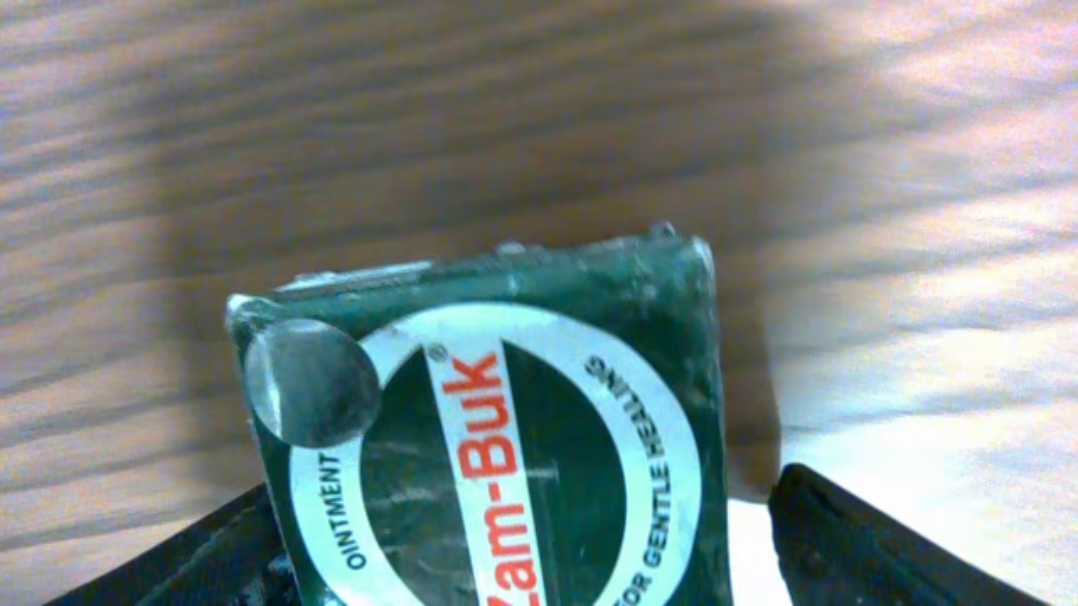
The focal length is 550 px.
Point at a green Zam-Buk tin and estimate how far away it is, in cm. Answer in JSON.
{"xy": [484, 393], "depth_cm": 6.6}
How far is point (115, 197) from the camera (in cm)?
8.9
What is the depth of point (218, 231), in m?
0.09
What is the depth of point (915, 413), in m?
0.10
